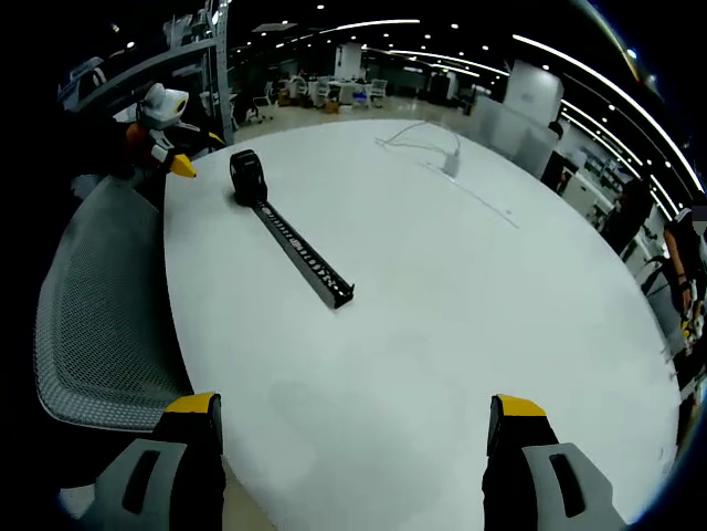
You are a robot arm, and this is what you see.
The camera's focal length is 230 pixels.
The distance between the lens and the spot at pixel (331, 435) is 16.3 centimetres.
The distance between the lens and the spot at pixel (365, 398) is 18.5 centimetres.
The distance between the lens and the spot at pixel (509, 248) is 31.9 centimetres.
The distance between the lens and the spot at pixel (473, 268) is 28.4 centimetres.
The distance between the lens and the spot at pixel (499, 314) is 24.3 centimetres.
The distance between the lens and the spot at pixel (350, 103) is 333.4 centimetres.
